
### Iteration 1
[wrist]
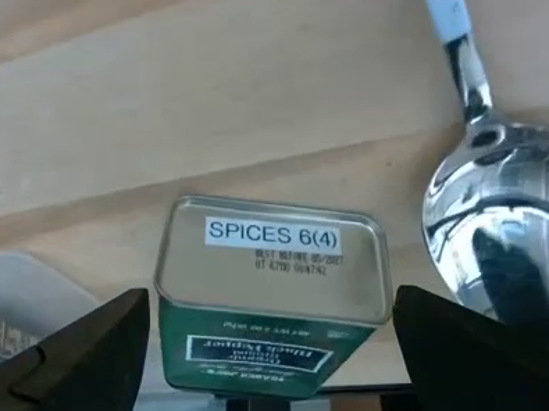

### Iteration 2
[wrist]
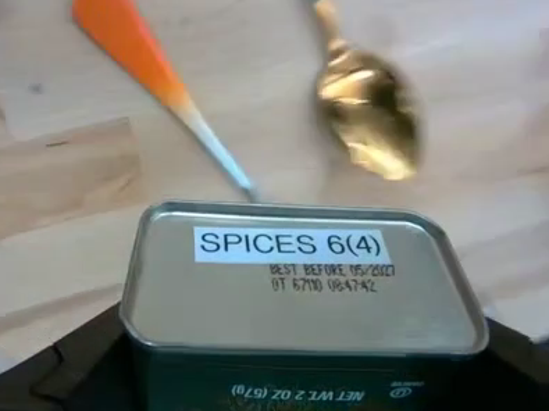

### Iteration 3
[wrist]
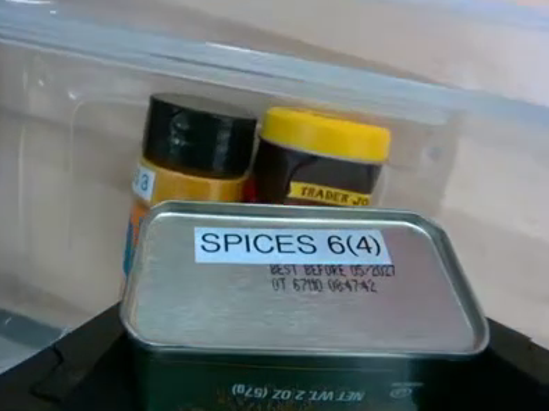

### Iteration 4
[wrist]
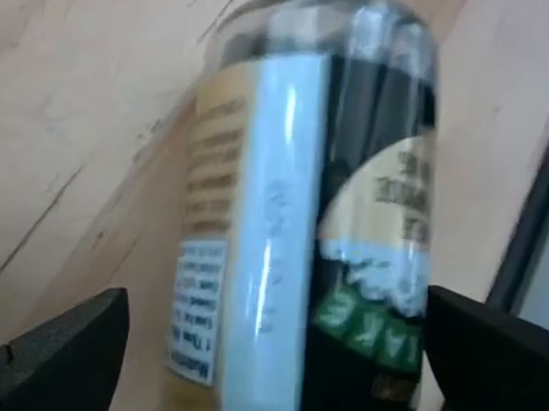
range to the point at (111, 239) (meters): 0.118
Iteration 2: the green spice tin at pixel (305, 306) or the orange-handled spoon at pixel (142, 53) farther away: orange-handled spoon
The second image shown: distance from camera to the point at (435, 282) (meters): 0.081
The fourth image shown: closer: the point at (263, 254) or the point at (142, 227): point at (263, 254)
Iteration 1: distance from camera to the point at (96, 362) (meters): 0.072
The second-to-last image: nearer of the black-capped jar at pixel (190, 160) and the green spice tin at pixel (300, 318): green spice tin
